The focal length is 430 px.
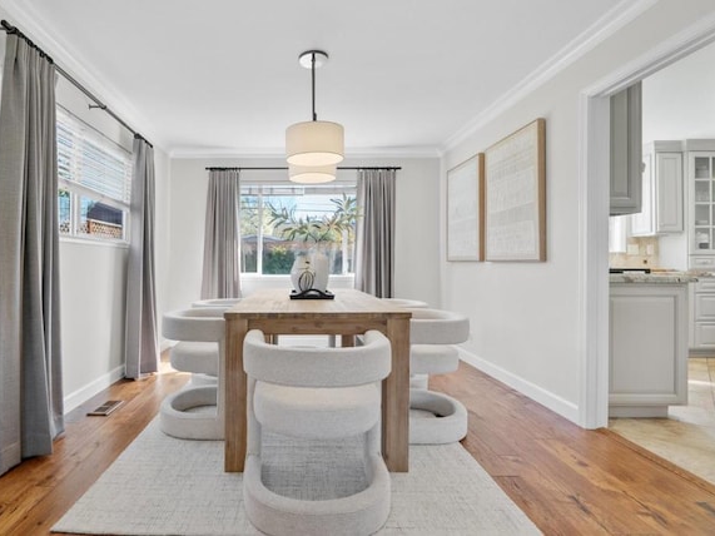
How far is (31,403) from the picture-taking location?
83.3 inches

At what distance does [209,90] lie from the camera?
11.1ft

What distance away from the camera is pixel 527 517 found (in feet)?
5.39

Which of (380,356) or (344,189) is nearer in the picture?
(380,356)

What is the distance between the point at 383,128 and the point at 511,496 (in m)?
3.49

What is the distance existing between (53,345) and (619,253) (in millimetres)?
5863

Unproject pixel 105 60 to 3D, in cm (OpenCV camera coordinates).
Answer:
(-168, -138, 287)

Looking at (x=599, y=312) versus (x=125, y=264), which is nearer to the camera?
(x=599, y=312)

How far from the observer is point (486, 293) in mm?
4017

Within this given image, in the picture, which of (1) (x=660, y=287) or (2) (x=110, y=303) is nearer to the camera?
(1) (x=660, y=287)

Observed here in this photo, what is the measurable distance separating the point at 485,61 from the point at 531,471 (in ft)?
8.31

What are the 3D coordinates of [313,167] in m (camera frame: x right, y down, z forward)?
(-0.30, -0.69, 2.95)

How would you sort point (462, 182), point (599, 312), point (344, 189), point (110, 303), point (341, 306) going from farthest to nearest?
point (344, 189) → point (462, 182) → point (110, 303) → point (599, 312) → point (341, 306)

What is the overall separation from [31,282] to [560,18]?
311 cm

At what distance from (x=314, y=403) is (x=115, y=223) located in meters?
2.85

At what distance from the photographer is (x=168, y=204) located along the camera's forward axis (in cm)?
503

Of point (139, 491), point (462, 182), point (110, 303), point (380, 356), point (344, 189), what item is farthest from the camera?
point (344, 189)

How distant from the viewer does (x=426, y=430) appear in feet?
7.53

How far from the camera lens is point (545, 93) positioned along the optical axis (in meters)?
3.10

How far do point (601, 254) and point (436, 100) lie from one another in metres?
1.87

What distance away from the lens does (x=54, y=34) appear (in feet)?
8.23

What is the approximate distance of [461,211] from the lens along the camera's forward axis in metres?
4.49

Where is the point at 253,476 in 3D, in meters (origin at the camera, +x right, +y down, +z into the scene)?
(-0.40, 0.80, 1.65)
